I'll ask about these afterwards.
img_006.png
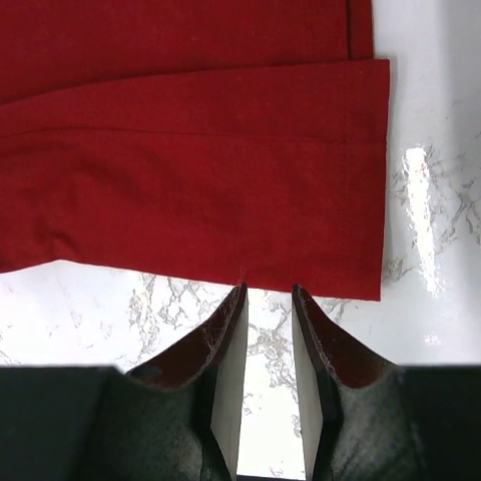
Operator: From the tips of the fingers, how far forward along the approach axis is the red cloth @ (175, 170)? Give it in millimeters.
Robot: ~98 millimetres
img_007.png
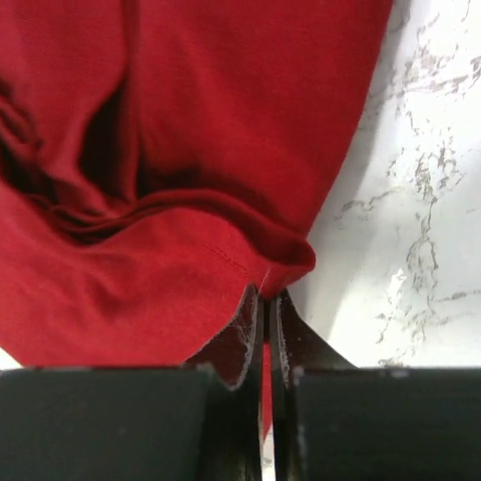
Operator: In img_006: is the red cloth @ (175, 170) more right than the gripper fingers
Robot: No
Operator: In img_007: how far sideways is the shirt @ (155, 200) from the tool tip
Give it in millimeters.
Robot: 46 millimetres left
